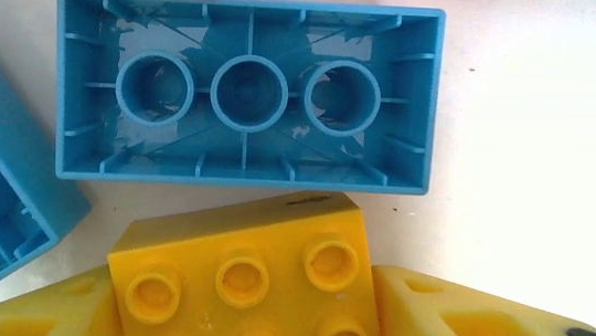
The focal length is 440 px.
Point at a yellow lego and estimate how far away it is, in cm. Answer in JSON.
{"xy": [242, 297], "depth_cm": 7.8}
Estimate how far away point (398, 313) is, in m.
0.074
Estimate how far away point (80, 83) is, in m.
0.077
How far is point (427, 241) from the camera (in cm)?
10.0
